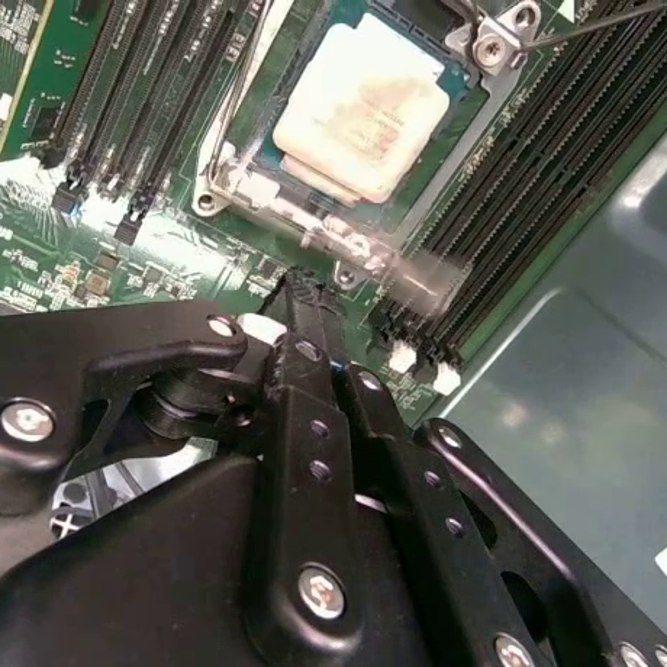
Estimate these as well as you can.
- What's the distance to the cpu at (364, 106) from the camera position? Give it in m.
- 0.169 m
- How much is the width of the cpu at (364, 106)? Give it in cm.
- 4.2 cm
